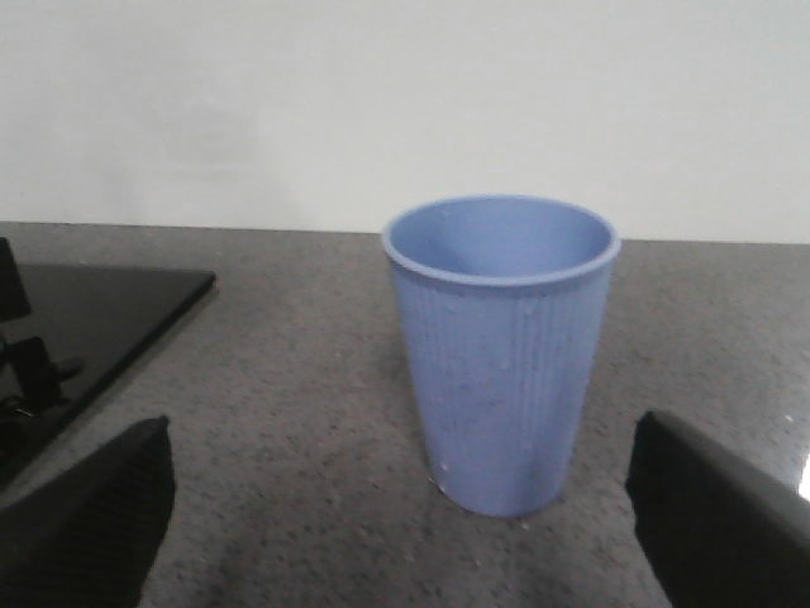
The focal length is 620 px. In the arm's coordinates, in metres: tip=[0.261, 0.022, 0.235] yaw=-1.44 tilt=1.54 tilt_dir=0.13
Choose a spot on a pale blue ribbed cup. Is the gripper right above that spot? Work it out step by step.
Pale blue ribbed cup: pixel (504, 417)
Spot straight below the gripper: below the image
Error right in the image ≈ 0.028 m
Error up in the image ≈ 0.082 m
Image right, in the arm's axes = (cos(yaw), sin(yaw)) = (cos(-1.44), sin(-1.44)) = (0.130, -0.991)
Image up, in the arm's axes = (-sin(yaw), cos(yaw)) = (0.991, 0.130)
Move = error right × image right + error up × image up = 0.028 × (0.130, -0.991) + 0.082 × (0.991, 0.130) = (0.085, -0.017) m
Target = tip + move = (0.261, 0.022) + (0.085, -0.017) = (0.346, 0.005) m
Length of the move = √(0.085² + (-0.017)²) = 0.087 m
Lined up (within 0.02 m)? 0.087 ≥ 0.02, so no
